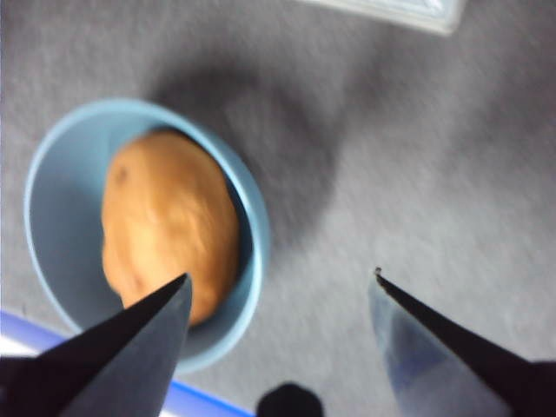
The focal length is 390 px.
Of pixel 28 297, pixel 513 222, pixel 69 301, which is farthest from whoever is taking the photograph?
pixel 28 297

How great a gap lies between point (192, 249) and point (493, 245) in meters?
0.14

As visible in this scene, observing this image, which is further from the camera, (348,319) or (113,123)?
(348,319)

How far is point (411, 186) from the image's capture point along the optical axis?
0.616ft

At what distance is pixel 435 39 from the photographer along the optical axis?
171 mm

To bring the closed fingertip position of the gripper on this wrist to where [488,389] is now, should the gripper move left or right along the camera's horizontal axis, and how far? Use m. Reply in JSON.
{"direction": "right", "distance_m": 0.038}

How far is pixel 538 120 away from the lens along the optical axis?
0.17 meters

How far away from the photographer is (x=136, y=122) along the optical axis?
0.18 m

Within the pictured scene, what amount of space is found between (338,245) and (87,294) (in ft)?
0.44

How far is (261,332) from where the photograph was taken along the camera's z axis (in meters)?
0.23

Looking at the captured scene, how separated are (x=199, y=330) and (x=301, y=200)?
8.4 cm

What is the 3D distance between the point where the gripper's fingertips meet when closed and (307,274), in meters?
0.08

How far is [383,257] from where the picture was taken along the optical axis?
19.9cm

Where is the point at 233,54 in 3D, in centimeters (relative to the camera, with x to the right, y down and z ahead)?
(-2.6, -7.8, 19.9)

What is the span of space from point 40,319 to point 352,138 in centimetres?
25.9

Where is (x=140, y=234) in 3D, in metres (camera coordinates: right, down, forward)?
(-0.062, 0.012, 0.168)

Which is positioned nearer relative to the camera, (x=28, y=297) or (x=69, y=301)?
(x=69, y=301)

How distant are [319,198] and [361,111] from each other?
1.89 inches

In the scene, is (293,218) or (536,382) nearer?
(536,382)

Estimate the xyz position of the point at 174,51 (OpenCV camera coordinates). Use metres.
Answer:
(-0.059, -0.082, 0.208)

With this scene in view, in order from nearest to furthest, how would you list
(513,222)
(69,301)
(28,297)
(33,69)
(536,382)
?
1. (536,382)
2. (513,222)
3. (69,301)
4. (33,69)
5. (28,297)

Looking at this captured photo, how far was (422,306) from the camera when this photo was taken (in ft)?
0.35

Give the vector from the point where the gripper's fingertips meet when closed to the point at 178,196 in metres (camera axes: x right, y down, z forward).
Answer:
(-0.046, -0.030, 0.034)

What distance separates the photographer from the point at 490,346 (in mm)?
88

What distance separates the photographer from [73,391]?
0.07 metres

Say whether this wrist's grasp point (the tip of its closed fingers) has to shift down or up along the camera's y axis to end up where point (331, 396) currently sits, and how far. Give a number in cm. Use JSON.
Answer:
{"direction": "down", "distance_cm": 8.3}

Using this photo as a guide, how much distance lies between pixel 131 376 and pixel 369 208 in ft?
0.45
